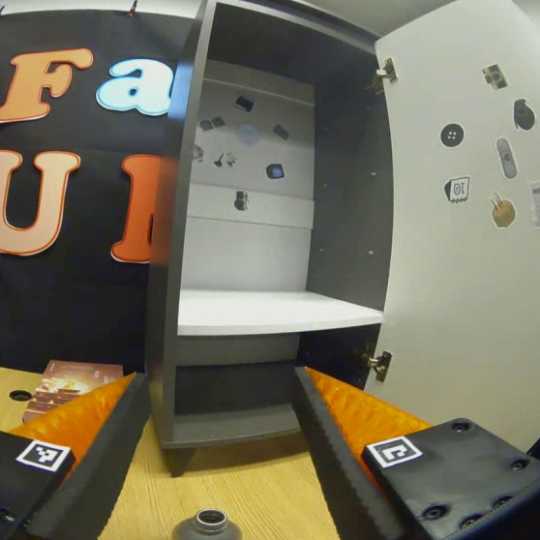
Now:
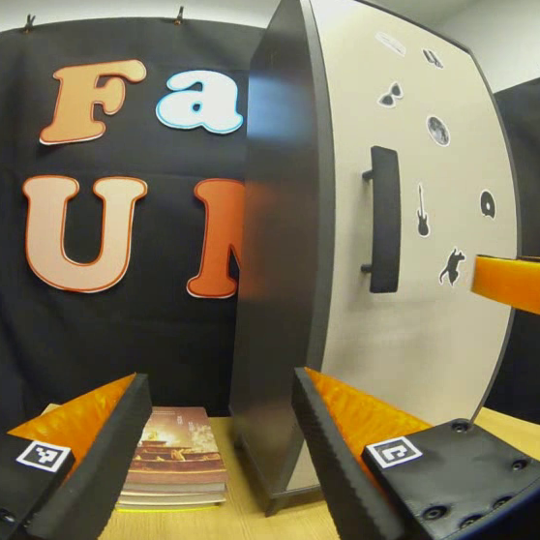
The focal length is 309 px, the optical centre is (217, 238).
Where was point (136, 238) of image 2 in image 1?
[68, 206]
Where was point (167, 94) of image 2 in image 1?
[109, 79]
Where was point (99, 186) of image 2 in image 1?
[39, 159]
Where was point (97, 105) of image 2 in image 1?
[45, 88]
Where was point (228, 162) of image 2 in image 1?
[155, 140]
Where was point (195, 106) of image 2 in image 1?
[132, 91]
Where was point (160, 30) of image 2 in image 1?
[112, 22]
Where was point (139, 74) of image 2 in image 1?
[86, 61]
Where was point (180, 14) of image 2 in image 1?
[133, 7]
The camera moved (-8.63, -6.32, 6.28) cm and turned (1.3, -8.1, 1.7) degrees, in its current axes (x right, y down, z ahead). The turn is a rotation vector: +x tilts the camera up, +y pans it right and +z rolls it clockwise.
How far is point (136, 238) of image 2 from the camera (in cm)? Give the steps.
Same point in image 1: (68, 206)
Lens distortion: too large to triangulate
Depth ≈ 68.3 cm
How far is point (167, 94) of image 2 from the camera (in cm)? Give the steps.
Same point in image 1: (109, 79)
Lens distortion: too large to triangulate
Depth ≈ 73.3 cm
